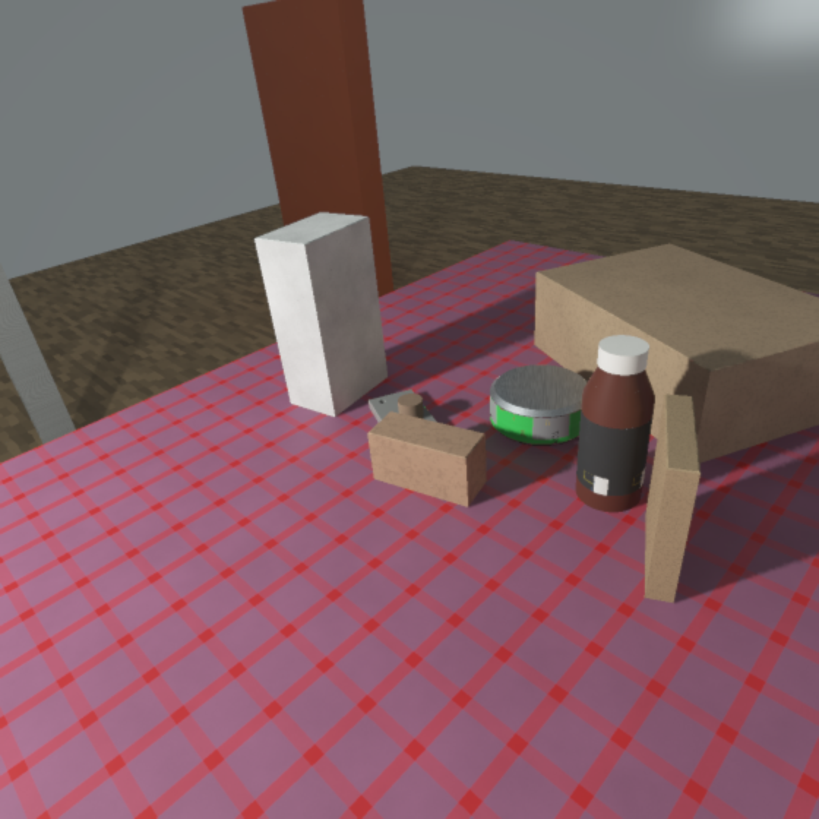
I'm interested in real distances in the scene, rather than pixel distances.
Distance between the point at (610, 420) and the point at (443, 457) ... 4.5 in
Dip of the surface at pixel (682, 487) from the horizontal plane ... 90°
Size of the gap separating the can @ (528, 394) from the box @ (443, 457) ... 2.1 in
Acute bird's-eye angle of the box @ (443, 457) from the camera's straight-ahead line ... 57°
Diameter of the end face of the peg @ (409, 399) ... 0.9 in
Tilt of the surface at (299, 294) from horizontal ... 90°
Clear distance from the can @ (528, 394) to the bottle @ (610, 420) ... 1.5 in
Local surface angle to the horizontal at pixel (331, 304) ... 90°
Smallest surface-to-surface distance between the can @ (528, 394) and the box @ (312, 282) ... 5.0 in
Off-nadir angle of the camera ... 58°
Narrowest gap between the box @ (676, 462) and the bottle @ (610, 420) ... 0.4 in
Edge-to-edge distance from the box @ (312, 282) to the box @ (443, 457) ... 3.5 in
